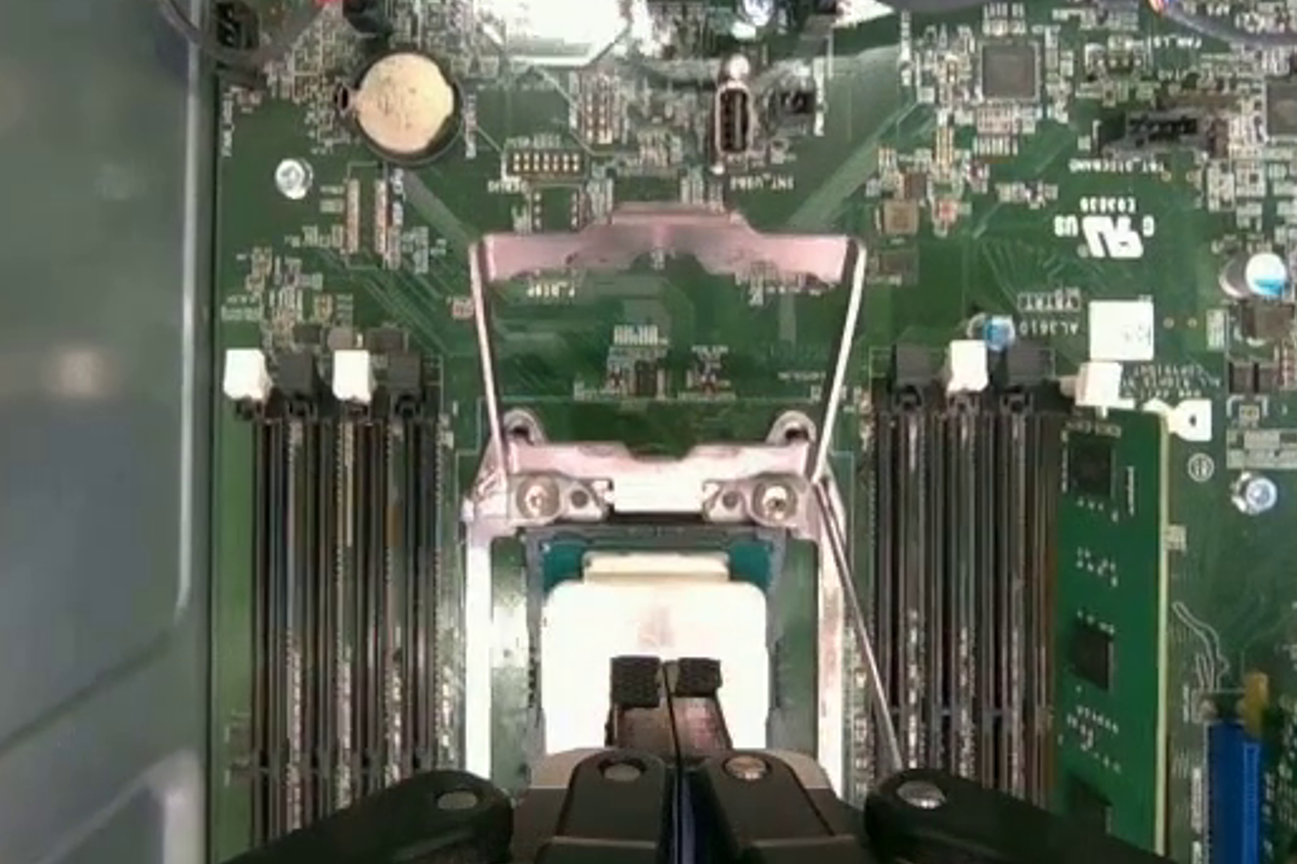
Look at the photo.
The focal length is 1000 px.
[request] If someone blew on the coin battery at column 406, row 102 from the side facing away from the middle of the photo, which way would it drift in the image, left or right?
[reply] Right
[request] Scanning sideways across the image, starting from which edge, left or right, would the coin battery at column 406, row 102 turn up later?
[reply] Right
